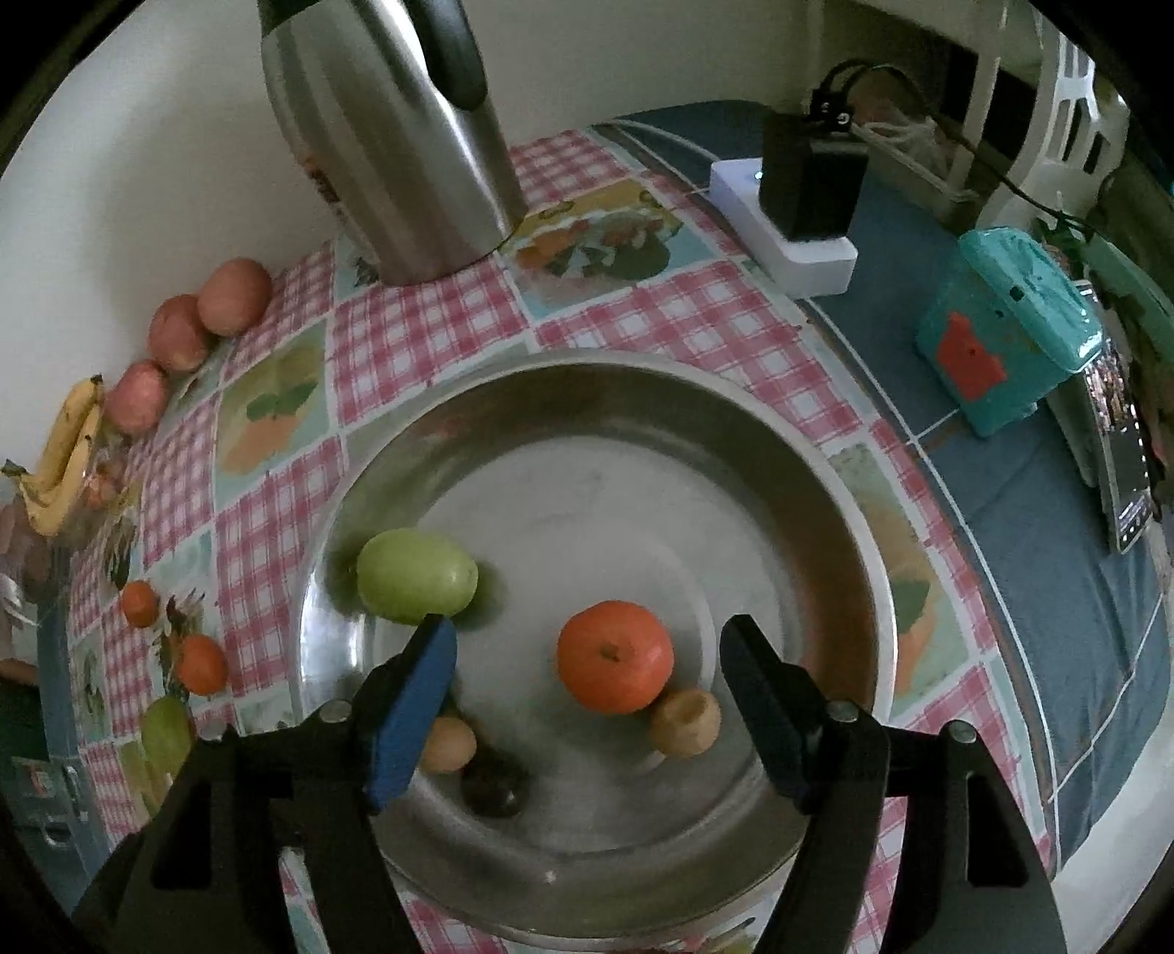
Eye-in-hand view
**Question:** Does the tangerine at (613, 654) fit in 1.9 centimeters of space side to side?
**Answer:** no

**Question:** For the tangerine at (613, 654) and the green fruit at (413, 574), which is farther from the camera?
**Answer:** green fruit

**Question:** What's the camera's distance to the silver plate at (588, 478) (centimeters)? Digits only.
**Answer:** 19.0

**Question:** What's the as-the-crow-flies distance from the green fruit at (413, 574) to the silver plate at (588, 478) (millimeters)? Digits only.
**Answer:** 82

